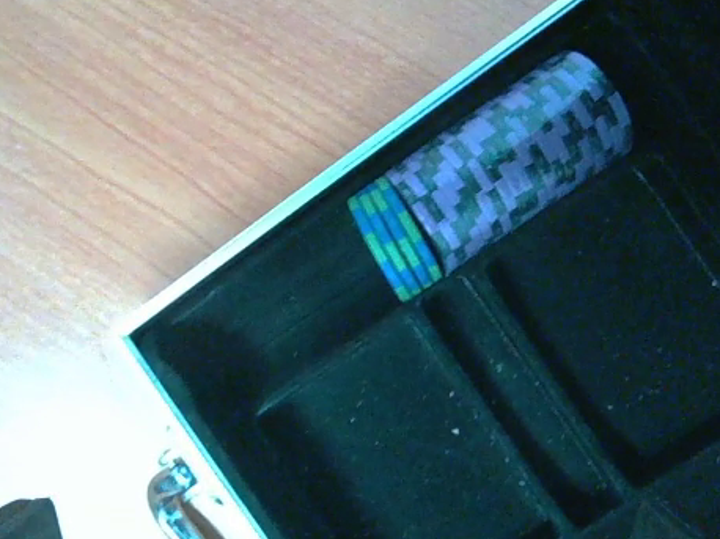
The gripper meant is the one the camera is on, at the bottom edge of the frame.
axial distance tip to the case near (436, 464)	4 inches
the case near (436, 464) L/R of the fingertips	right
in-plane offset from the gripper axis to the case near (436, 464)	right: 1 inch, down: 3 inches
